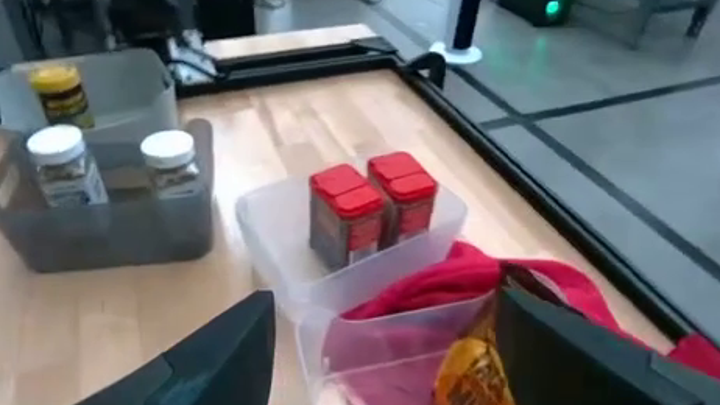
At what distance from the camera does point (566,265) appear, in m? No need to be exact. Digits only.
0.47
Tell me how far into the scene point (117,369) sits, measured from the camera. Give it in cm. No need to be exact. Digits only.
38
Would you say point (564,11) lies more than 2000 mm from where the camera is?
Yes
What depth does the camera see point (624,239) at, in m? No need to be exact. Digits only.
1.87
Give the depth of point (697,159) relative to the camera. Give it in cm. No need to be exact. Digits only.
235
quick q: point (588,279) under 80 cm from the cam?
Yes
